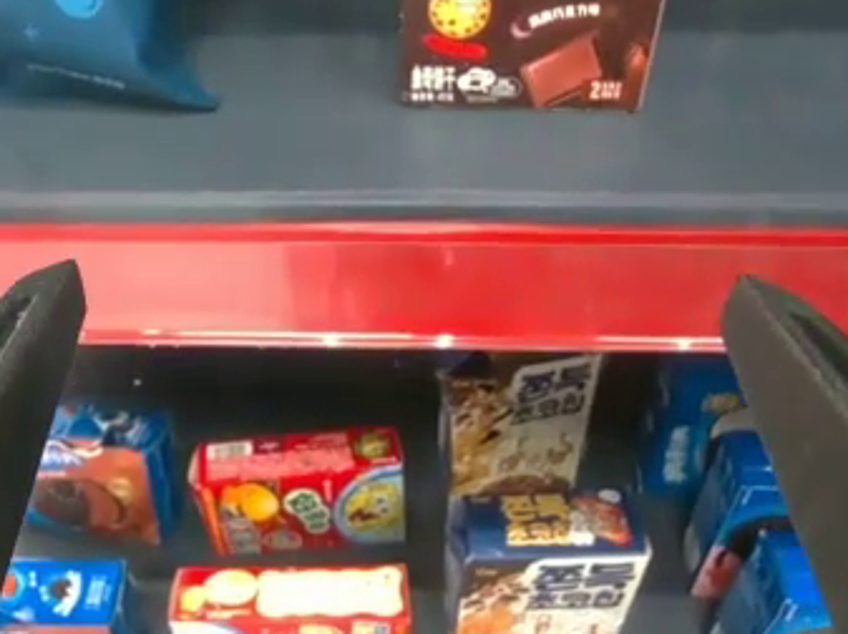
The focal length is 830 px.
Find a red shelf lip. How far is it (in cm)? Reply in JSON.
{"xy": [378, 283], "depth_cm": 27.7}
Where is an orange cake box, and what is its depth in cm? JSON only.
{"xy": [273, 625], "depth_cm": 52.6}
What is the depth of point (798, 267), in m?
0.268
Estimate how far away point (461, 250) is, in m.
0.271
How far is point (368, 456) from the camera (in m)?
0.619
